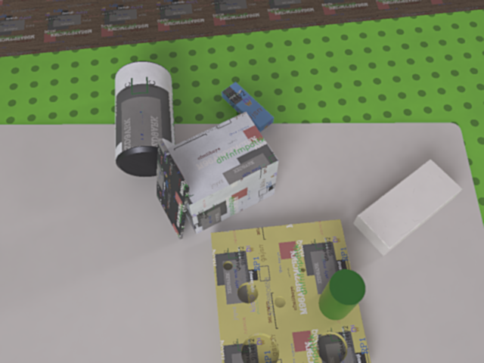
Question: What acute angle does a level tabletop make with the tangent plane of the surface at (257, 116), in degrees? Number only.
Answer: 0

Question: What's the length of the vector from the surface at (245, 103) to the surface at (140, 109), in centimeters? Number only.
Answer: 13.4

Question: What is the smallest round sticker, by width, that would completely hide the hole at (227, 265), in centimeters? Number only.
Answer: 1.0

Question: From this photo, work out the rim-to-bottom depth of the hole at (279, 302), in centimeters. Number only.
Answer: 0.3

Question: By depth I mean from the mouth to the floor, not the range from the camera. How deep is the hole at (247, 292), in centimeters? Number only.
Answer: 0.9

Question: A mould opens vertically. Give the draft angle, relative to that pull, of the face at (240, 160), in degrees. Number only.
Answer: 90

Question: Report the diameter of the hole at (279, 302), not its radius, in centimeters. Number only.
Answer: 1.1

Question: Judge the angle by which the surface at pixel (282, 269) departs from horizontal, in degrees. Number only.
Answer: 0

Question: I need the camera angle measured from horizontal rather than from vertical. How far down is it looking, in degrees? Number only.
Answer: 64

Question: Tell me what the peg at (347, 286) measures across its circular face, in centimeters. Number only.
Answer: 3.2

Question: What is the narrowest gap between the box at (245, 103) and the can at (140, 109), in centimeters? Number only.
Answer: 6.2

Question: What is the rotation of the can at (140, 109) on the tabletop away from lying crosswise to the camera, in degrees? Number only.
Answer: 84

